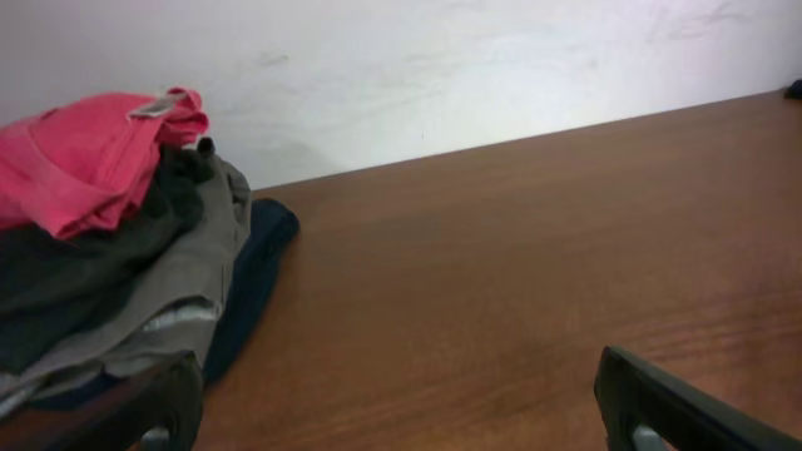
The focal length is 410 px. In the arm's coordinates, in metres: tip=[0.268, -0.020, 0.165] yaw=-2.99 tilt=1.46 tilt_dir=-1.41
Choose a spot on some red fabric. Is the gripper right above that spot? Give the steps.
Red fabric: pixel (79, 150)
Going straight down, the gripper lands: below the image
Gap right in the image ≈ -0.236 m
Gap up in the image ≈ 0.214 m
Image right, in the arm's axes = (cos(yaw), sin(yaw)) = (cos(-2.99), sin(-2.99)) = (-0.989, -0.151)
Image up, in the arm's axes = (-sin(yaw), cos(yaw)) = (0.151, -0.989)
Move = gap right * image right + gap up * image up = -0.236 * (-0.989, -0.151) + 0.214 * (0.151, -0.989) = (0.266, -0.176) m
Target = tip + move = (0.268, -0.020) + (0.266, -0.176) = (0.534, -0.196) m
Distance to move = sqrt(0.266^2 + (-0.176)^2) = 0.319 m
Lined up (within 0.02 m)? 0.319 >= 0.02, so no
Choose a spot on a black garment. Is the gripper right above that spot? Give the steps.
Black garment: pixel (65, 277)
Going straight down, the gripper lands: below the image
Gap right in the image ≈ -0.234 m
Gap up in the image ≈ 0.147 m
Image right, in the arm's axes = (cos(yaw), sin(yaw)) = (cos(-2.99), sin(-2.99)) = (-0.989, -0.151)
Image up, in the arm's axes = (-sin(yaw), cos(yaw)) = (0.151, -0.989)
Move = gap right * image right + gap up * image up = -0.234 * (-0.989, -0.151) + 0.147 * (0.151, -0.989) = (0.254, -0.110) m
Target = tip + move = (0.268, -0.020) + (0.254, -0.110) = (0.522, -0.130) m
Distance to move = sqrt(0.254^2 + (-0.110)^2) = 0.277 m
Lined up (within 0.02 m)? 0.277 >= 0.02, so no
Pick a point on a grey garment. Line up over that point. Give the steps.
Grey garment: pixel (188, 274)
Going straight down, the gripper lands: below the image
Gap right in the image ≈ -0.167 m
Gap up in the image ≈ 0.168 m
Image right, in the arm's axes = (cos(yaw), sin(yaw)) = (cos(-2.99), sin(-2.99)) = (-0.989, -0.151)
Image up, in the arm's axes = (-sin(yaw), cos(yaw)) = (0.151, -0.989)
Move = gap right * image right + gap up * image up = -0.167 * (-0.989, -0.151) + 0.168 * (0.151, -0.989) = (0.191, -0.141) m
Target = tip + move = (0.268, -0.020) + (0.191, -0.141) = (0.459, -0.161) m
Distance to move = sqrt(0.191^2 + (-0.141)^2) = 0.237 m
Lined up before moving (within 0.02 m)? 0.237 >= 0.02, so no
